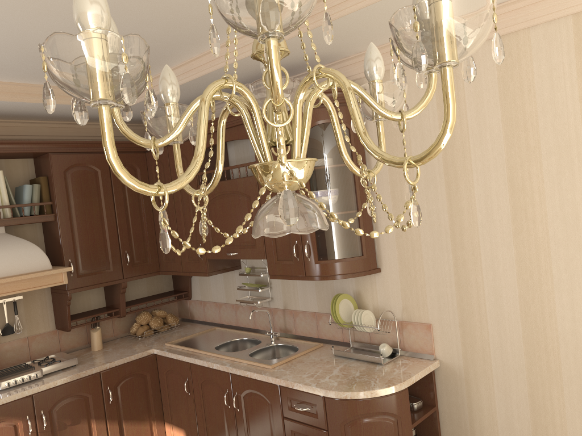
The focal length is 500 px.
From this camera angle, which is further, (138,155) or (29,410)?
(138,155)

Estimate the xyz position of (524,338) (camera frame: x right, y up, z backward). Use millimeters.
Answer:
(1076, -553, -2318)

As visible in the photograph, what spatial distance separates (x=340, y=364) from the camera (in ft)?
8.96

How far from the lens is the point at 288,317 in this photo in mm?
3374

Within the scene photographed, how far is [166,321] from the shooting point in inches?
156

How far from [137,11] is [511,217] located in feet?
6.13

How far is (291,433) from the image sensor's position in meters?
2.60

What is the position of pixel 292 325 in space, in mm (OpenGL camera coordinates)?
(9, -717, -3356)

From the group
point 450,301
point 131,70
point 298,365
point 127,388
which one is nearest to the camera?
point 131,70

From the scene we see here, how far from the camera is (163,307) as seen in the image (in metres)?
4.21

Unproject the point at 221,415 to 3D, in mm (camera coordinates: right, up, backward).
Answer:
(-413, -1181, -3013)

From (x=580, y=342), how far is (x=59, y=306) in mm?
3143

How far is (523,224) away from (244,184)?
1.58 m

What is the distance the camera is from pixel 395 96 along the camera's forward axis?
30.4 inches

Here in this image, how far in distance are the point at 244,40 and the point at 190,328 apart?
2.31 m

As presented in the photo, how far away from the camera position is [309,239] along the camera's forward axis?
2.77 metres

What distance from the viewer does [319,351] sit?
9.86 ft

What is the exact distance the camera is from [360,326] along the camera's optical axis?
2.71 meters

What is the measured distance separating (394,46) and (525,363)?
6.99 feet

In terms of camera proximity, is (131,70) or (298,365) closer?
(131,70)

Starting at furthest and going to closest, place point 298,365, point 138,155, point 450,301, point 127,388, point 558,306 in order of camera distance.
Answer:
point 138,155, point 127,388, point 298,365, point 450,301, point 558,306

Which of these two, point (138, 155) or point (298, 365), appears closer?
point (298, 365)

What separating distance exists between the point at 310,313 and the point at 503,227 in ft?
4.49
